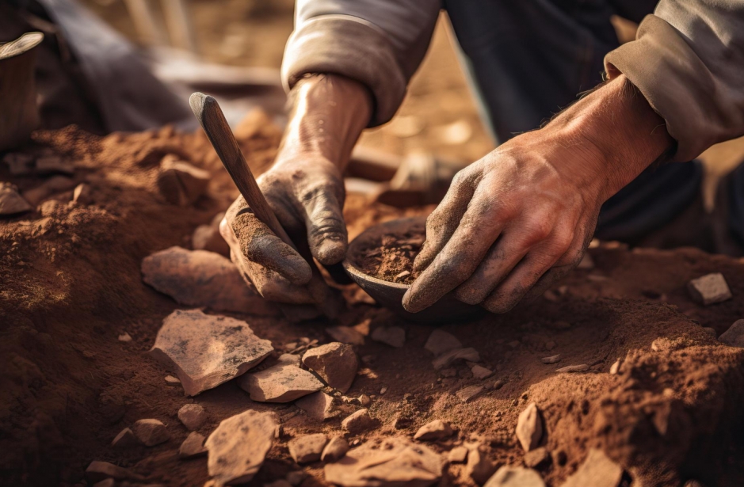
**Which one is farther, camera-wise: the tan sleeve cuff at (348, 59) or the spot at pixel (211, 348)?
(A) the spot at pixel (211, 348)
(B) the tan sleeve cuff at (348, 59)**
(B) the tan sleeve cuff at (348, 59)

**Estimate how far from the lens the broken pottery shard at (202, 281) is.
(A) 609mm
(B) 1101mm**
(A) 609mm

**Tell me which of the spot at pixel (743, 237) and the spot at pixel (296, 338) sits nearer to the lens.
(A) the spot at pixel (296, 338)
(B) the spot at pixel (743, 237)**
(A) the spot at pixel (296, 338)

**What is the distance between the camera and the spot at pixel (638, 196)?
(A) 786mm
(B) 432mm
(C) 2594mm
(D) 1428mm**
(A) 786mm

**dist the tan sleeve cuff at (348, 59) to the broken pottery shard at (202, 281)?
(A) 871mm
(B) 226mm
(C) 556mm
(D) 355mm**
(B) 226mm

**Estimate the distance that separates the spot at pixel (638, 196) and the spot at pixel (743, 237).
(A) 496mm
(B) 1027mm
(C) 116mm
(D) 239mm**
(C) 116mm

